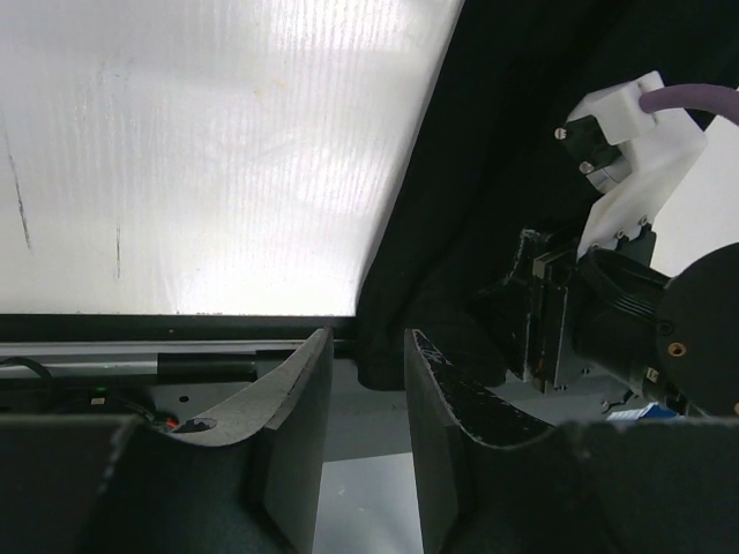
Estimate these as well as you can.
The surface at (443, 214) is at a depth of 283 millimeters.
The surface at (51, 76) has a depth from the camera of 187 millimeters.
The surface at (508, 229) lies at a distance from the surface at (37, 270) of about 276 millimeters.
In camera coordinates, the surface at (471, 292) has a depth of 327 millimeters.
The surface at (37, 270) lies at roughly 234 millimeters from the camera.
